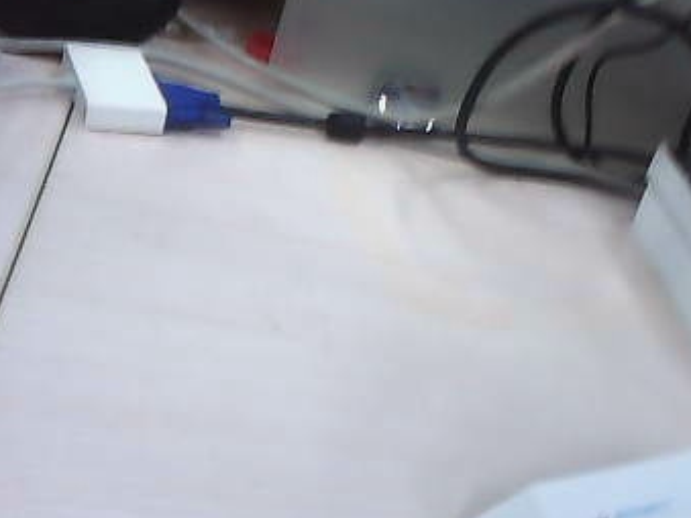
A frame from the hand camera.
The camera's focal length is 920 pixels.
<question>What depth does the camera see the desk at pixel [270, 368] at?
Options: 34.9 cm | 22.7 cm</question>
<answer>34.9 cm</answer>
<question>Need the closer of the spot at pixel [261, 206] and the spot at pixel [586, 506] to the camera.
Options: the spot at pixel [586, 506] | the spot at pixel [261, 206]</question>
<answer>the spot at pixel [586, 506]</answer>
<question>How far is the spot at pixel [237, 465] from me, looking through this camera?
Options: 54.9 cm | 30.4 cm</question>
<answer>30.4 cm</answer>
